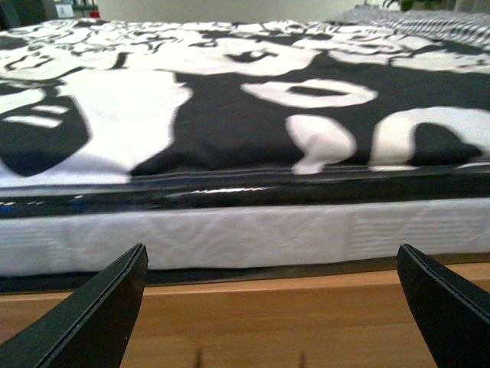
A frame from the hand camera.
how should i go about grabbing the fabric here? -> pinch a loose fold or edge gently and lift slowly so it doesn't snag.
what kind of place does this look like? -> it looks like a bedroom, with the camera facing the side of a bed.
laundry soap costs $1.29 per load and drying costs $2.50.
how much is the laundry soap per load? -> $1.29 per load
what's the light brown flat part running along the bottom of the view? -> a wooden bed frame
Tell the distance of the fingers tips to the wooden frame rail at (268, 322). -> 5.4 inches
